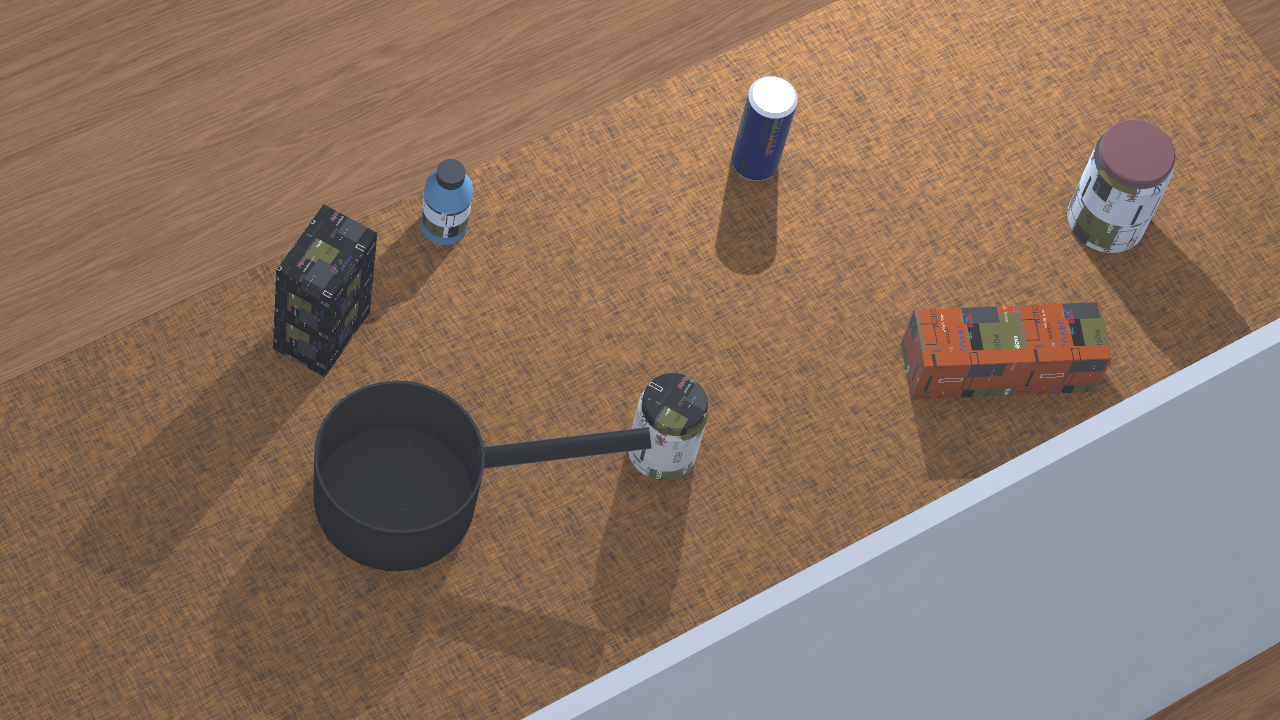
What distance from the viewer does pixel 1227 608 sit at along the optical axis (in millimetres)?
3793

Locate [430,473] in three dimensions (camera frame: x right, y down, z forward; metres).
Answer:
(-0.215, 0.116, 3.318)

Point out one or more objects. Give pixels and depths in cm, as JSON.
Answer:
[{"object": "box", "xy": [1005, 350], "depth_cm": 338.9}, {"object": "jar", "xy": [670, 426], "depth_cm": 325.3}]

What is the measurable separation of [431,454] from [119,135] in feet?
3.746

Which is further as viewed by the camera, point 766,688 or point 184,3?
point 184,3

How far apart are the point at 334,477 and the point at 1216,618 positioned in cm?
112.3

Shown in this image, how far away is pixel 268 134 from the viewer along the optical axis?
431.8 cm

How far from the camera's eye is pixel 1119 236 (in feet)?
11.531

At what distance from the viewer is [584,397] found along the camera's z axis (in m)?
3.387

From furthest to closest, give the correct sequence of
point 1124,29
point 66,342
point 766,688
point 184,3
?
point 184,3 > point 66,342 > point 1124,29 > point 766,688

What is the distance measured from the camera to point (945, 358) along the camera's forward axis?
3.376 meters

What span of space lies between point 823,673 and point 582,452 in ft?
1.202

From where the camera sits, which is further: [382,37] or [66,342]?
[382,37]

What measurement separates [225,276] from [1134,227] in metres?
1.283

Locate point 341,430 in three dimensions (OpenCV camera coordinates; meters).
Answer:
(-0.304, 0.072, 3.294)

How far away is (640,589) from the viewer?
3.288 meters

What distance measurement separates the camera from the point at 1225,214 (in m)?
3.595

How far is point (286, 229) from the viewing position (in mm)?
4251
